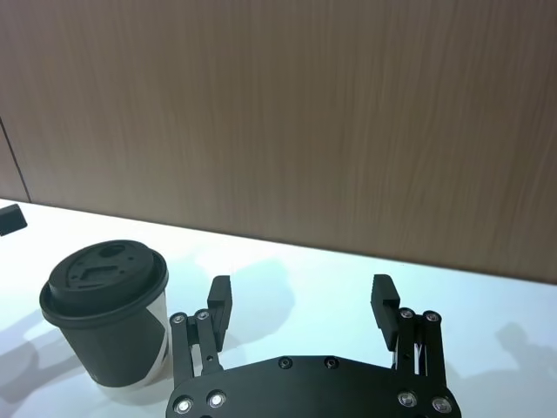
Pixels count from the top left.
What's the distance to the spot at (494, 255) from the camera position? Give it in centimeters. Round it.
40 cm.
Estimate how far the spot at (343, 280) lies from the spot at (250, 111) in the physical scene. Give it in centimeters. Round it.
23 cm.
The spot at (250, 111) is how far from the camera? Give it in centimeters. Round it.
41 cm.
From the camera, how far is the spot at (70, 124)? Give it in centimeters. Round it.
50 cm.
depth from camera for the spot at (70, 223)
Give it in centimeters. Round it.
55 cm.
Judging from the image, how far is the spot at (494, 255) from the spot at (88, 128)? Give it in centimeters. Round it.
57 cm.
